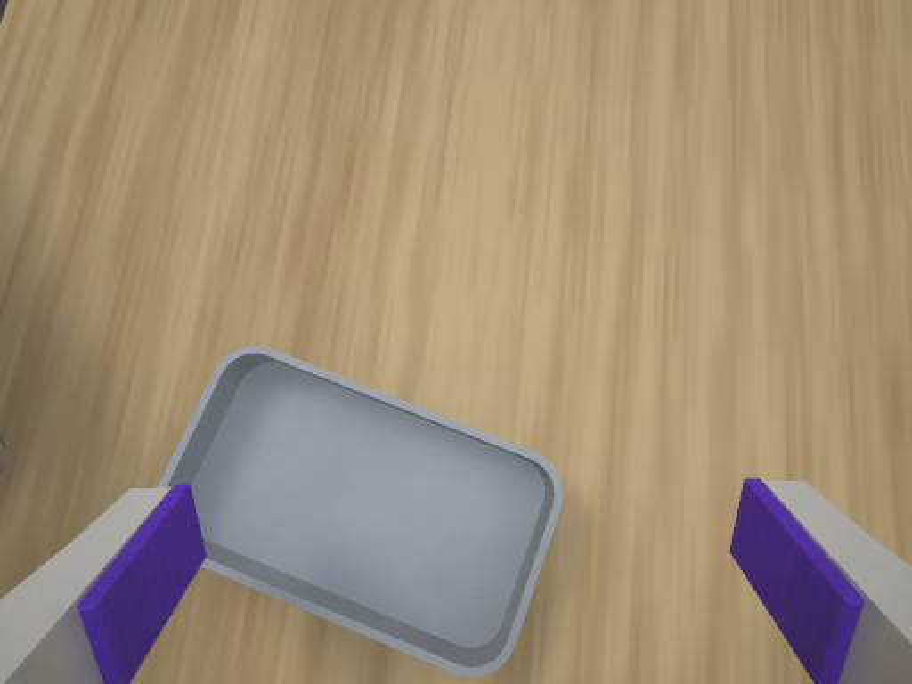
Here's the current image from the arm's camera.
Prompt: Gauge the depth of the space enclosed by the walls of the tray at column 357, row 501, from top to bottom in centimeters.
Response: 1

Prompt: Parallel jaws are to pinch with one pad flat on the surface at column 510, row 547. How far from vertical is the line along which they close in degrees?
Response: 0

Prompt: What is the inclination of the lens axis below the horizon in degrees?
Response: 78

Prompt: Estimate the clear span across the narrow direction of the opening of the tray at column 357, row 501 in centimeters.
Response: 4

